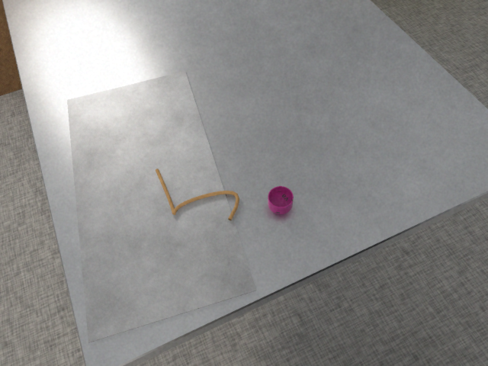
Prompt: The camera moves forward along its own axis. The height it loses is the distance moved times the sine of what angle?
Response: About 57°.

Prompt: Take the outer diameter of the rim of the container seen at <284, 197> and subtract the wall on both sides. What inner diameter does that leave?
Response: About 3 centimetres.

